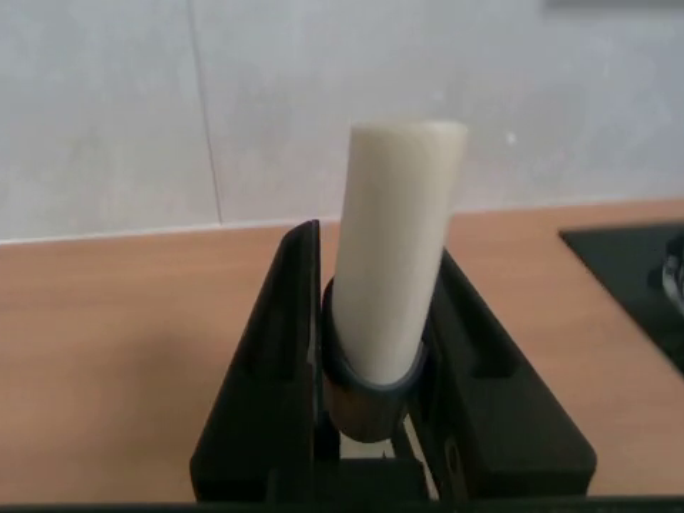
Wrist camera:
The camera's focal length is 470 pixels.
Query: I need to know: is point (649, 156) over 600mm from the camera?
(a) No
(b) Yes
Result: b
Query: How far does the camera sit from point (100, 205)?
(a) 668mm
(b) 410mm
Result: a
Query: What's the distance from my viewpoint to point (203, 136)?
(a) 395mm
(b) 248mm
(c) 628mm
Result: c
